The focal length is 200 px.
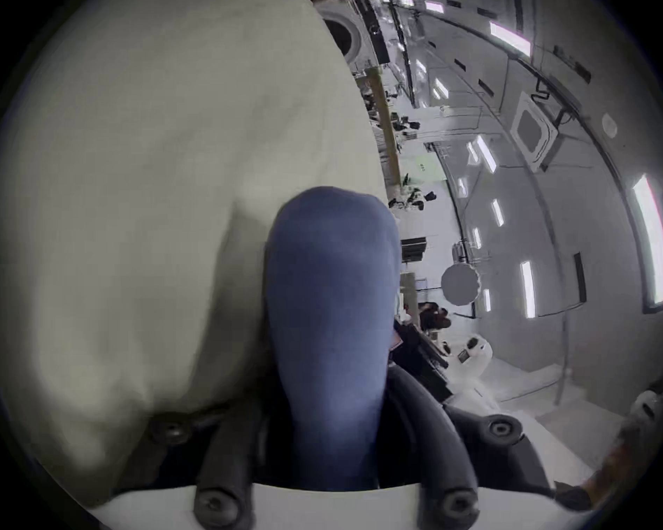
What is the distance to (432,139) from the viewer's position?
5.513 m

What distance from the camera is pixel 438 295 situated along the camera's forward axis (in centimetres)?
753.9

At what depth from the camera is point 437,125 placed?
4.970 meters

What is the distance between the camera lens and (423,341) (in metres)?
0.187

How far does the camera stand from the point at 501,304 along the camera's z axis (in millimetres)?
5875

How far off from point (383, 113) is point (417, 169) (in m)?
4.046

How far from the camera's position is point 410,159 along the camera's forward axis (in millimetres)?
4808

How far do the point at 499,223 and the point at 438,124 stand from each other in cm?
431.0

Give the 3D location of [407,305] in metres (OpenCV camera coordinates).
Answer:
(1.369, 0.730, 3.394)

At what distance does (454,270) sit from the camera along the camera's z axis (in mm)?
3403

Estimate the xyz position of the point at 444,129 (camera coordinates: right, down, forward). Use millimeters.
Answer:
(3828, -4624, 5033)

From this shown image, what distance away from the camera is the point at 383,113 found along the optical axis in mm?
1306

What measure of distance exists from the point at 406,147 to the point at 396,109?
1442mm

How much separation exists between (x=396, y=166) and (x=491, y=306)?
7.993 meters

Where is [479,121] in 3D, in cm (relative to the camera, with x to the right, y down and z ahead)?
(502.0, -490.4, 433.0)

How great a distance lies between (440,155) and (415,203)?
712.9 cm

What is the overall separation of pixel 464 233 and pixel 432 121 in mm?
5219

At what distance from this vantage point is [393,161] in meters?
1.889
